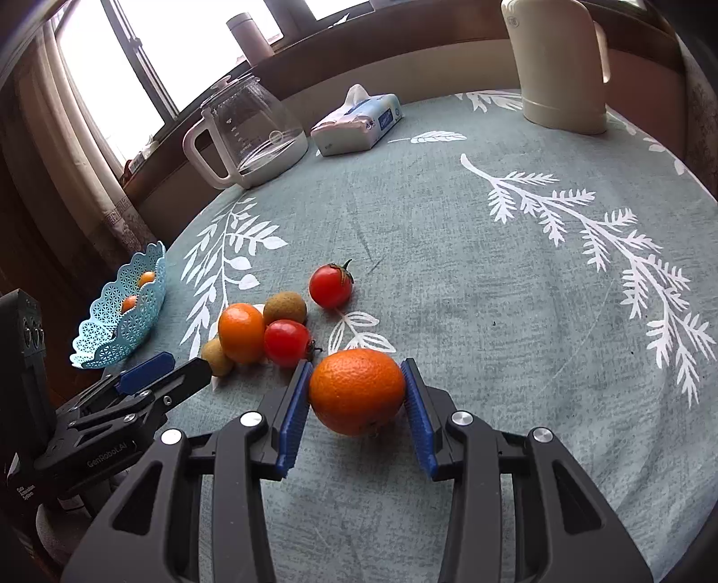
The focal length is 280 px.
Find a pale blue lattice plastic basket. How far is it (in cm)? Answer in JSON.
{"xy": [135, 318], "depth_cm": 22.5}
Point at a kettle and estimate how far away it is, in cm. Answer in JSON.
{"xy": [258, 138], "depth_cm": 40.1}
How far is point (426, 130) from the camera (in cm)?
30.9
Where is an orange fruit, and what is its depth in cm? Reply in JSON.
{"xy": [355, 387], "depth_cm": 9.7}
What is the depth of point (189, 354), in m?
0.215
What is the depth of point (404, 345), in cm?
14.5
